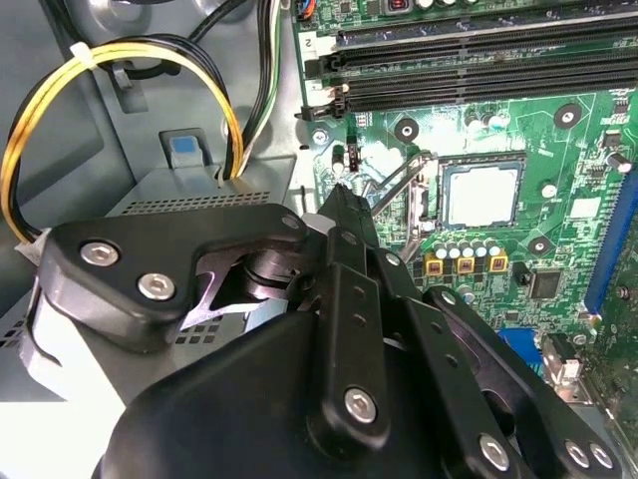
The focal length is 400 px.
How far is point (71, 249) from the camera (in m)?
0.07
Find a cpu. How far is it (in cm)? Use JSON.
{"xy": [480, 196], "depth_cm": 20.7}
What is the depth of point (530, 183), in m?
0.21
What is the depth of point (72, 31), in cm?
18.6
